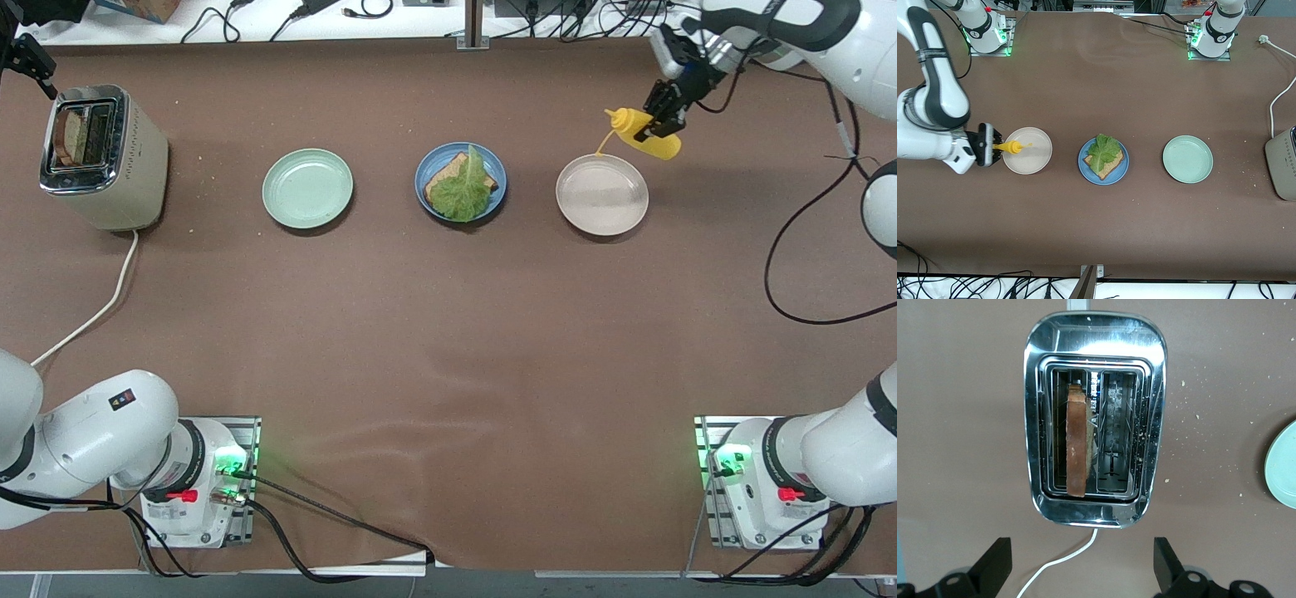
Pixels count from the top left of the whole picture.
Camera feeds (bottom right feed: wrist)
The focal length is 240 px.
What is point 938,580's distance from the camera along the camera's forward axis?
59.1cm

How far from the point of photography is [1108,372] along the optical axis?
0.25 m

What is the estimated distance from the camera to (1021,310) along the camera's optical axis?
0.40 m

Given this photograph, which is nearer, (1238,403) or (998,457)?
(1238,403)

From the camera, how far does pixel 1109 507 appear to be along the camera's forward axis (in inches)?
11.63

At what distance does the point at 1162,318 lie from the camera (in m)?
0.39

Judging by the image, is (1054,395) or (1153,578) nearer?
(1054,395)

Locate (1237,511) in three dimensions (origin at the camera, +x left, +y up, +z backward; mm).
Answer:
(-283, -124, -490)

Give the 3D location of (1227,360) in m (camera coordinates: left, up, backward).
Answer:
(-0.216, 0.153, -0.403)

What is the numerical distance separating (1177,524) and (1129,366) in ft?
1.25

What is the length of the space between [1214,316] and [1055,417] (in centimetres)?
31.6

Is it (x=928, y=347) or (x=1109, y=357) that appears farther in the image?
(x=928, y=347)

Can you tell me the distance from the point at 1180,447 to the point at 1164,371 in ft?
0.78

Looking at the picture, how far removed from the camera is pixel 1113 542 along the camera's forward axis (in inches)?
20.79

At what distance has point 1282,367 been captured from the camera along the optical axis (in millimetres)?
402

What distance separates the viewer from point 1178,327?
1.287 ft

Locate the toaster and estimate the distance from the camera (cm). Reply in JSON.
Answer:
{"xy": [1095, 420], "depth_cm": 26.3}

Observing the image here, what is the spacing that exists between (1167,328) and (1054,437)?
0.898ft
